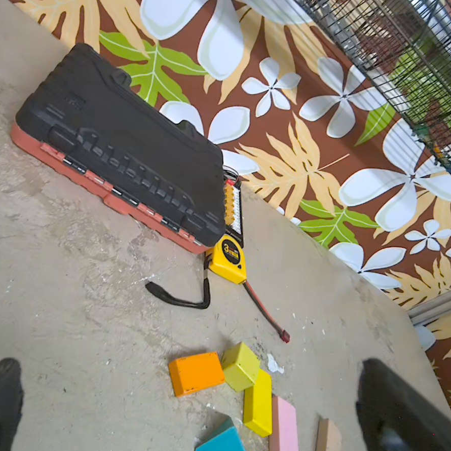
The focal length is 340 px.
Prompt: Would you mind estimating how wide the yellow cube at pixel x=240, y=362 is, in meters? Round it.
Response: About 0.04 meters.

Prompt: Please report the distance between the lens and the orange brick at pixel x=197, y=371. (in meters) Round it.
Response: About 0.33 meters.

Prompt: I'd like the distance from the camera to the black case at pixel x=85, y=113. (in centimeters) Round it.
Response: About 38 centimeters.

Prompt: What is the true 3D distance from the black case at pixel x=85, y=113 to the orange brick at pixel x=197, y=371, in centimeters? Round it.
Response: About 28 centimeters.

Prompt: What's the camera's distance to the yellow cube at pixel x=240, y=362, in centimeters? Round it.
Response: About 36 centimeters.

